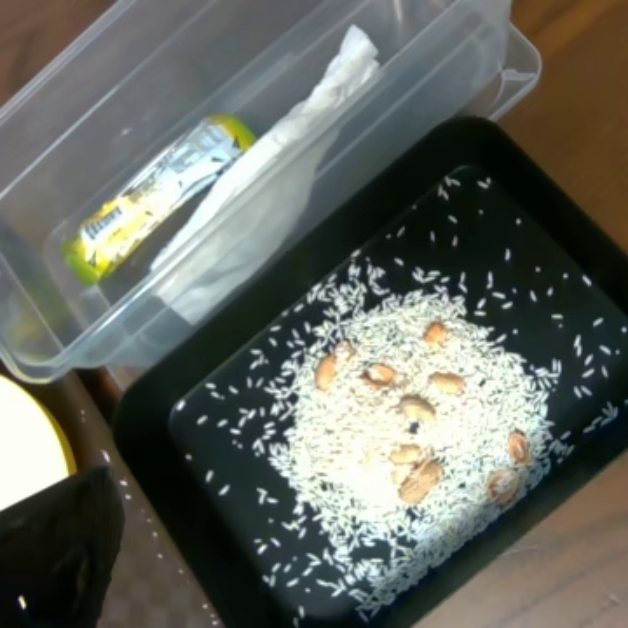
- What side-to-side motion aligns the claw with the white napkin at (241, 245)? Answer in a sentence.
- Taken left-right from the claw, the white napkin at (241, 245) is located 8.3 cm left.
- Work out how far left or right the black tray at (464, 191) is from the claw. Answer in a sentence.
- The lateral offset of the black tray at (464, 191) from the gripper fingertips is 4.1 cm right.
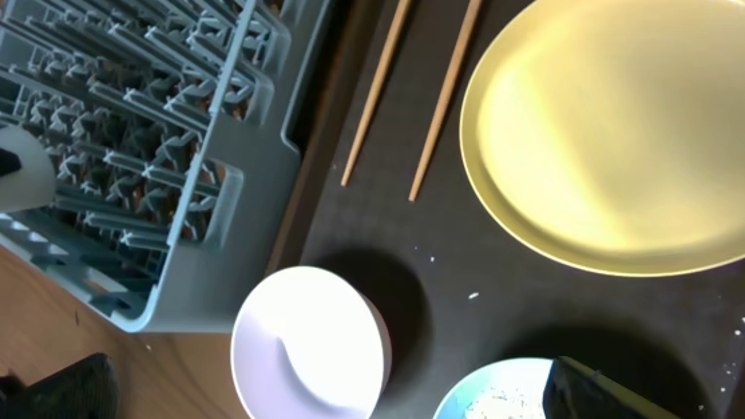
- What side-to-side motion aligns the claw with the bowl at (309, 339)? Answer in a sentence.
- Taken left-right from the claw, the bowl at (309, 339) is located 1.3 cm left.
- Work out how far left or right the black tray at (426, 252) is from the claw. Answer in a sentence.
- The lateral offset of the black tray at (426, 252) from the gripper fingertips is 6.9 cm right.
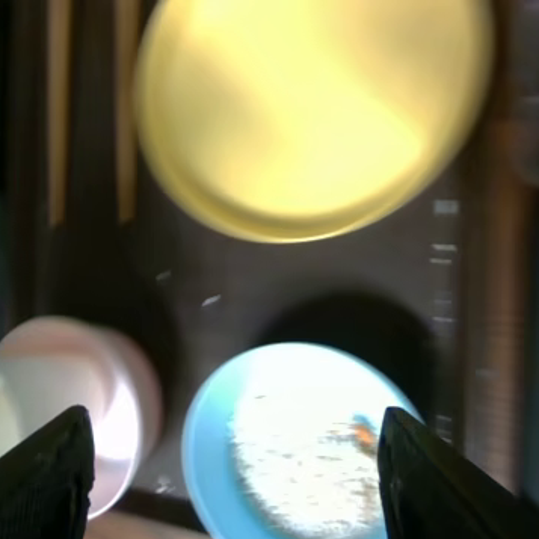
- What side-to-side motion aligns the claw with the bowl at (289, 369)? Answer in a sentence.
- Taken left-right from the claw, the bowl at (289, 369) is located 3.3 cm right.
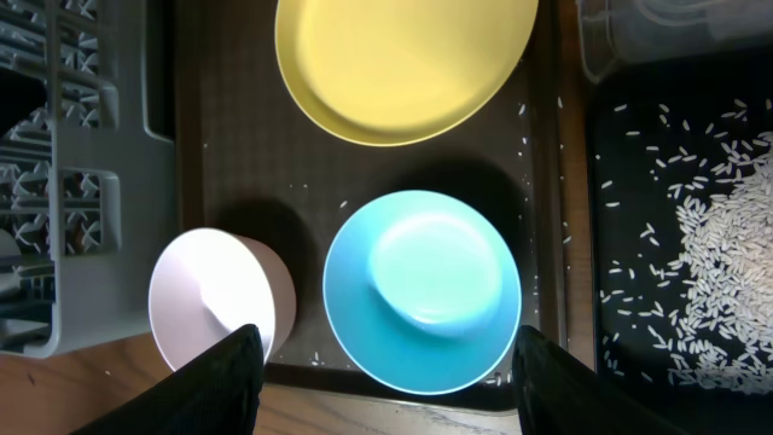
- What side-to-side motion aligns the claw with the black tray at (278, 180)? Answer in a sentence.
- Taken left-right from the claw, the black tray at (278, 180) is located 8.6 cm left.
